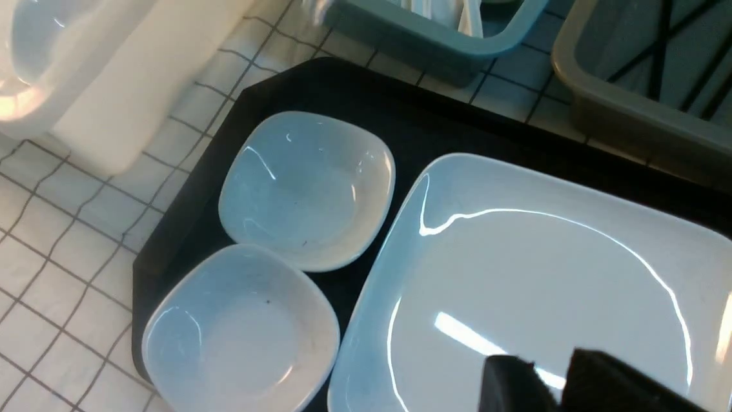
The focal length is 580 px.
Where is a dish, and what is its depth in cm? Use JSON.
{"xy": [239, 346], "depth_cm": 42.7}
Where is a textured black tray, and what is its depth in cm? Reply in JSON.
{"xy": [429, 126], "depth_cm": 47.8}
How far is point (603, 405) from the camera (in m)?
0.09
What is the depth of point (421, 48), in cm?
45.1
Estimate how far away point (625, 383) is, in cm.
9.4
